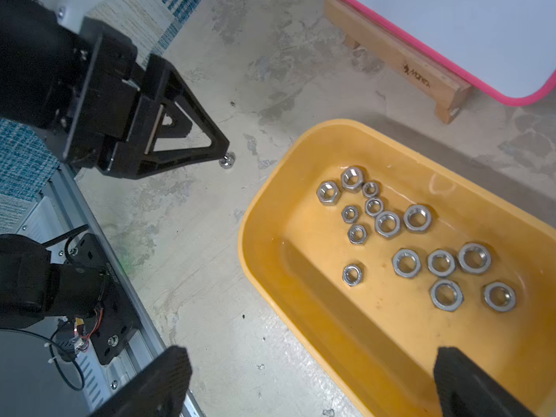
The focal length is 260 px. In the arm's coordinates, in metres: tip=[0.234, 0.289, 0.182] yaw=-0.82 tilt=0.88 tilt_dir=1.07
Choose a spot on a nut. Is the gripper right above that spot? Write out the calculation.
Nut: at (328, 192)
Where the gripper would land: (376, 338)
Gap right in the image ≈ -0.044 m
Gap up in the image ≈ 0.142 m
Image right, in the arm's axes = (cos(yaw), sin(yaw)) = (cos(-0.82), sin(-0.82)) = (0.682, -0.731)
Image up, in the arm's axes = (-sin(yaw), cos(yaw)) = (0.731, 0.682)
Move = gap right × image right + gap up × image up = -0.044 × (0.682, -0.731) + 0.142 × (0.731, 0.682) = (0.074, 0.129) m
Goal = tip + move = (0.234, 0.289) + (0.074, 0.129) = (0.308, 0.418) m
Distance to move = √(0.074² + 0.129²) = 0.149 m
Lined up (within 0.02 m)? 0.149 ≥ 0.02, so no
